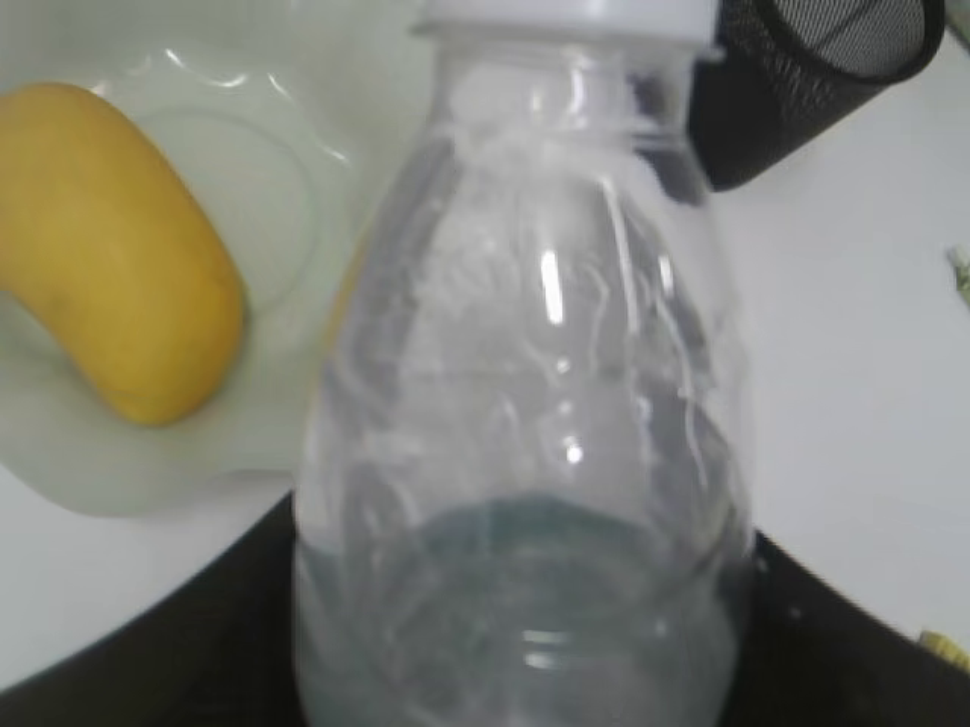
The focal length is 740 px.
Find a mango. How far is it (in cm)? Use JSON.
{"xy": [112, 256], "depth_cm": 23.4}
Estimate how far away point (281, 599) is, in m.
0.091
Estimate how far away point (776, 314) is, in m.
0.358
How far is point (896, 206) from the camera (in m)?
0.392
